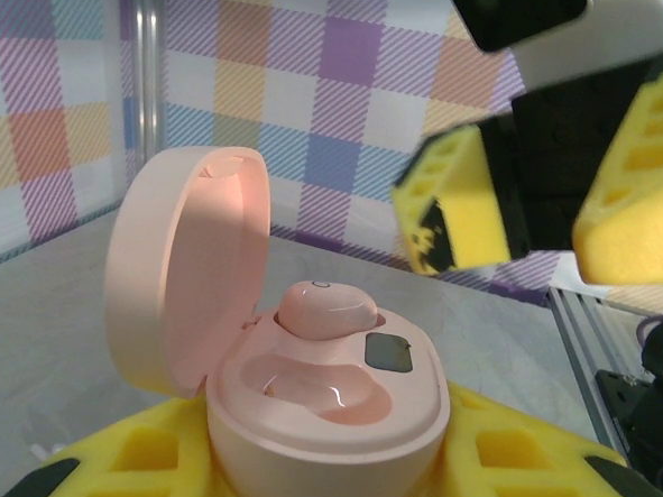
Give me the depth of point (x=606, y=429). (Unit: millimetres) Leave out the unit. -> 449
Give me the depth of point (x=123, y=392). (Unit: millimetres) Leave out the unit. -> 393
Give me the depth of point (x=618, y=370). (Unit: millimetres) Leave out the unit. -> 545
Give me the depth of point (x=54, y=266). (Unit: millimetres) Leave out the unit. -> 550
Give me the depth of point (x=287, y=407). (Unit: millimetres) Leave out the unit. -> 61
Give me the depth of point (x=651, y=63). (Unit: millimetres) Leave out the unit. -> 139
